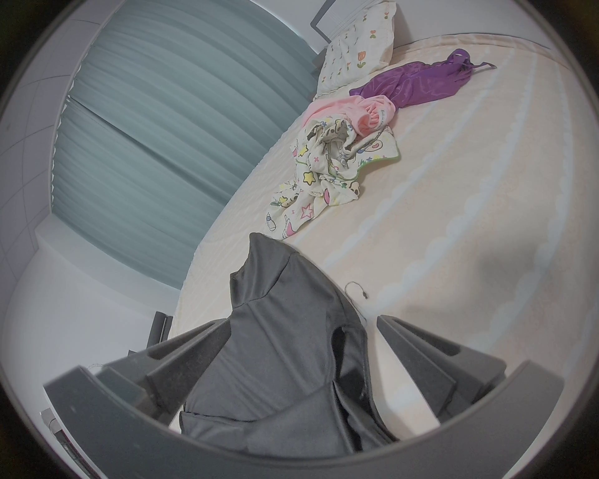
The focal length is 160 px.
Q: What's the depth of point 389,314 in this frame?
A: Its depth is about 12.0 cm.
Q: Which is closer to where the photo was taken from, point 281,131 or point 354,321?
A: The closer one is point 354,321.
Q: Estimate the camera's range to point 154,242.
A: It's 158.5 cm away.
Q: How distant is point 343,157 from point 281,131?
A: About 135.1 cm.
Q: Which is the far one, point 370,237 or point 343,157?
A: Point 343,157, I'd say.
